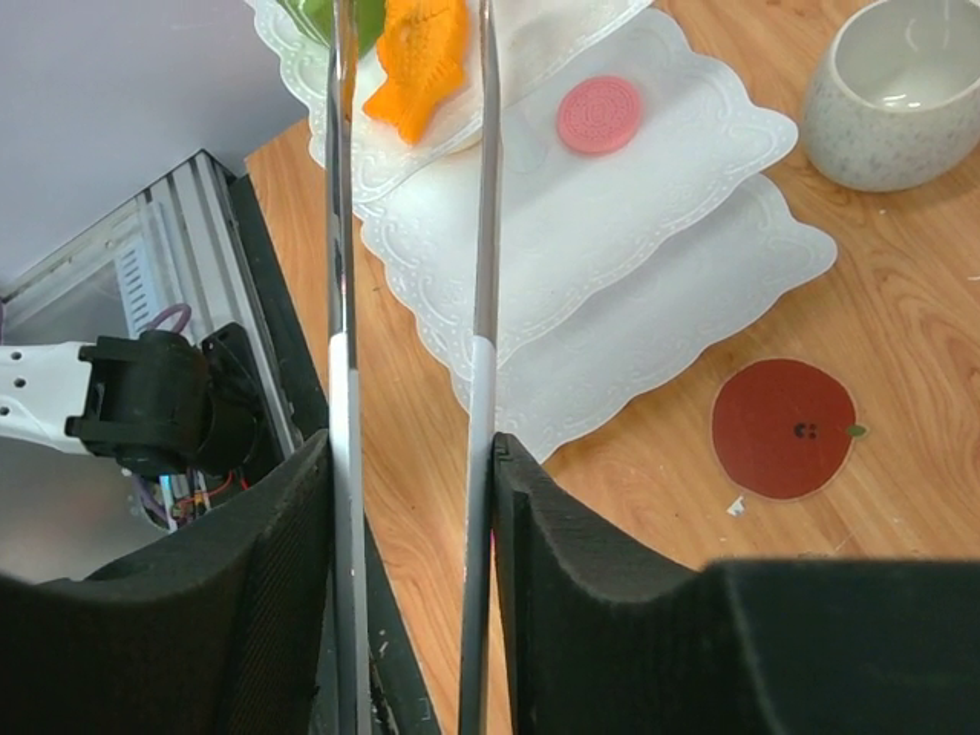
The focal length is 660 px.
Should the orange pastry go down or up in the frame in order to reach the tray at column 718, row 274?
down
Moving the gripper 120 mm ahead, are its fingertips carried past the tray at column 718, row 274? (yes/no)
no
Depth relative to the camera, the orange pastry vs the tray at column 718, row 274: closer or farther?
closer
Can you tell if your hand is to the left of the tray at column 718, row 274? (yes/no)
yes
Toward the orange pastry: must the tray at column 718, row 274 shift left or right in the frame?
left
